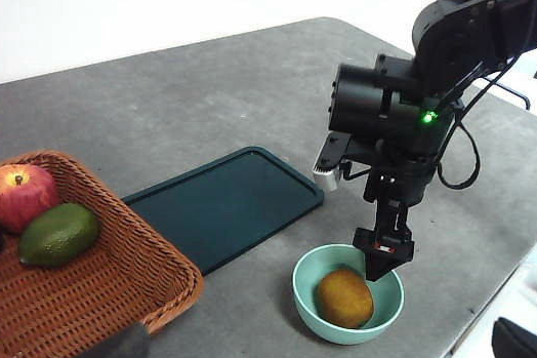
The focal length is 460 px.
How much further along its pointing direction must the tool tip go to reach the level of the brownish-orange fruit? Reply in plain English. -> 32.8 centimeters from the fingertips.
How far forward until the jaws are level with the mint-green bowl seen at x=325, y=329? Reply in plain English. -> 29.1 centimeters forward.
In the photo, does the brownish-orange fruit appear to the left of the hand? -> No
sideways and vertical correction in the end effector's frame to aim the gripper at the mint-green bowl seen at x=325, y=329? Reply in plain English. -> Go 0.2 centimeters right and 19.2 centimeters down.
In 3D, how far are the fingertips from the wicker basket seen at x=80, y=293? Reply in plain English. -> Something like 43.7 centimeters.
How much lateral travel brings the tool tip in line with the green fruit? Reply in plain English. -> Roughly 26.7 centimeters left for the green fruit.
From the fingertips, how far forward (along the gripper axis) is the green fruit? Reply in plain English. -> It's 33.3 centimeters.
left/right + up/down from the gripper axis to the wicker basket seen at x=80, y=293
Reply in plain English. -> Move 24.9 centimeters left and 16.7 centimeters down.
